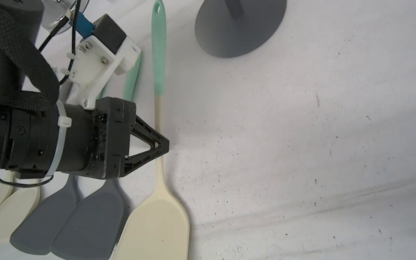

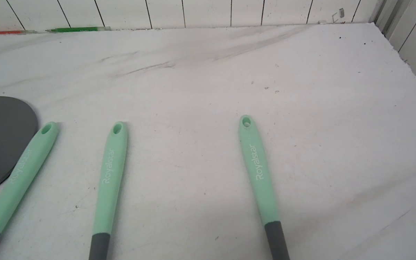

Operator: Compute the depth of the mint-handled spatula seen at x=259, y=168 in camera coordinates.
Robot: 20cm
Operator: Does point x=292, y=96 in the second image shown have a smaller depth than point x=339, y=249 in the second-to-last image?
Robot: no
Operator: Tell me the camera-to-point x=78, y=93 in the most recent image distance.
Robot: 28cm
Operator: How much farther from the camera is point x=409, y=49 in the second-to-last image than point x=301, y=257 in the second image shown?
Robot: 8cm
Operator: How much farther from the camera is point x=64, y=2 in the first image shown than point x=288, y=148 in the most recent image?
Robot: 36cm
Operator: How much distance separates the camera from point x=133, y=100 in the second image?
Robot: 27cm
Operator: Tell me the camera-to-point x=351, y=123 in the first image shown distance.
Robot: 24cm
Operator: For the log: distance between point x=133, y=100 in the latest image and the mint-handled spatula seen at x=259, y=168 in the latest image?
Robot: 16cm
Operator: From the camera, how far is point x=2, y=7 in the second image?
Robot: 39cm
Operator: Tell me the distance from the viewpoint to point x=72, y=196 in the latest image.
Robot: 20cm
